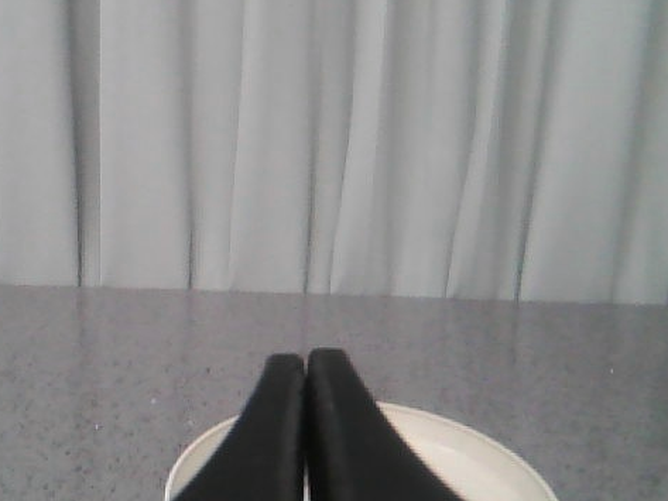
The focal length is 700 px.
The range from the camera to point column 552, row 143 is 30.6 in.
The distance from point column 182, row 181 to point column 84, row 496 is 16.8 in.
From the camera's viewpoint, the farther of point column 84, row 496 and point column 562, row 10 is point column 562, row 10.
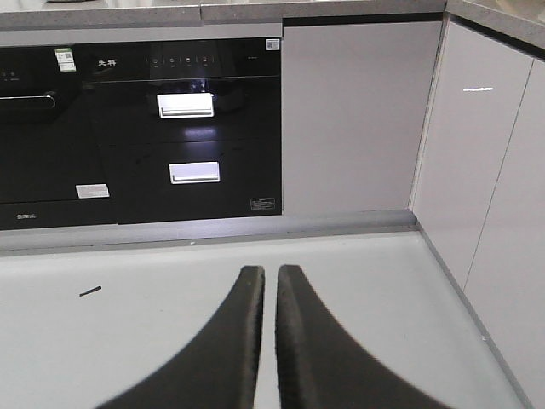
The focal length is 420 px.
The range from the camera to point column 190, row 51 is 47.3 in.
The distance from point column 120, row 28 to point column 331, row 173 is 30.6 in.
From the camera's viewpoint, the farther of point column 435, row 389 and point column 344, row 90 is point column 344, row 90.
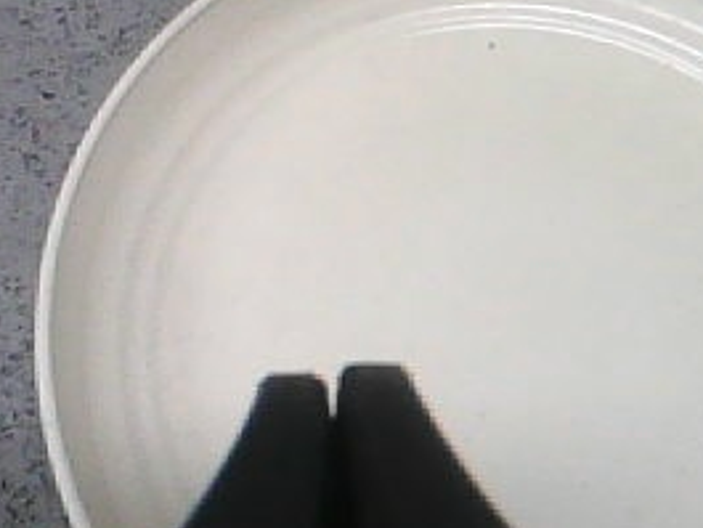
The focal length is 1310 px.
The range from the camera to point column 115, row 240 is 10.8 in.
The distance from point column 412, row 478 to point column 468, row 152 is 8.1 in.
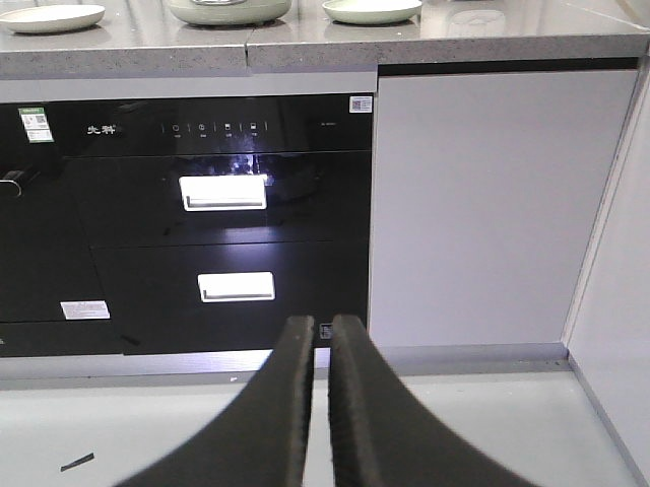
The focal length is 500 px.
The range from the camera to point column 177, row 461 is 2.4 in.
The distance from point column 113, row 372 to point column 24, row 107 is 26.5 in.
